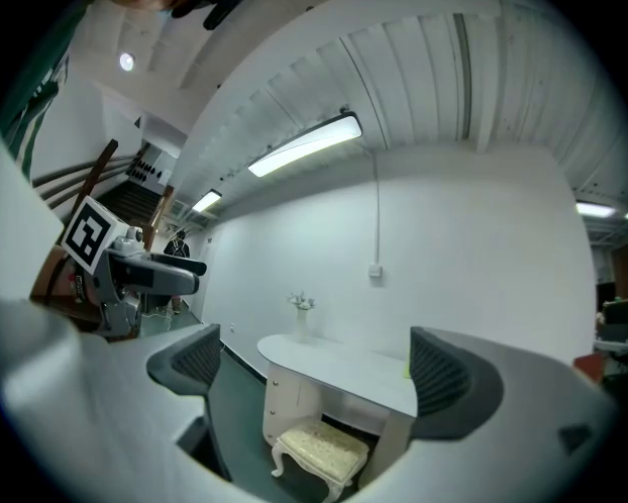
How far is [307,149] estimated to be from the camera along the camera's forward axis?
1.153 metres

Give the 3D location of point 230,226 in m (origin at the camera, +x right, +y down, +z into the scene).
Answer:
(-1.631, -0.483, 2.747)

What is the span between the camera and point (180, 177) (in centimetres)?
179.7

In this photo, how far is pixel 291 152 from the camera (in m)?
1.191

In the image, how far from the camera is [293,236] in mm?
1686

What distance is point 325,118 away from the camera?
1135mm

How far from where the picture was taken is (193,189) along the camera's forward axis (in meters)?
2.535

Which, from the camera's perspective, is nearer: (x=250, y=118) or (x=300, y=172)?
(x=250, y=118)

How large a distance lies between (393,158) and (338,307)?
4.919 ft

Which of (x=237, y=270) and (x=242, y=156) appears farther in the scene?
(x=237, y=270)

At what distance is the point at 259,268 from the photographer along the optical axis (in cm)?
186.3

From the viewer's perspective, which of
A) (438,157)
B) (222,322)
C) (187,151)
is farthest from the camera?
(222,322)

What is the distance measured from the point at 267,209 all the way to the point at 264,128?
1.108 metres

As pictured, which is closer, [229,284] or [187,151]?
[187,151]

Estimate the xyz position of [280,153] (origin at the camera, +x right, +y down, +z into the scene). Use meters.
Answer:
(-0.304, -0.886, 1.213)

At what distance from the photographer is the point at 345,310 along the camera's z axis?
113.7 centimetres

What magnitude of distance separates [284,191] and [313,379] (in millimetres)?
2114

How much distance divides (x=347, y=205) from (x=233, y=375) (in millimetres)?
2259

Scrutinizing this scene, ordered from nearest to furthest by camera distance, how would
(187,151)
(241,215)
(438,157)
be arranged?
(438,157) < (187,151) < (241,215)

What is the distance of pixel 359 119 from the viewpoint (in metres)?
1.095

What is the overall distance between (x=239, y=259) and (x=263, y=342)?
1637 mm

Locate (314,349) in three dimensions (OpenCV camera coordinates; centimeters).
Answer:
(0.4, 64.3, 89.6)

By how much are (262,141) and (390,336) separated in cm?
221.6
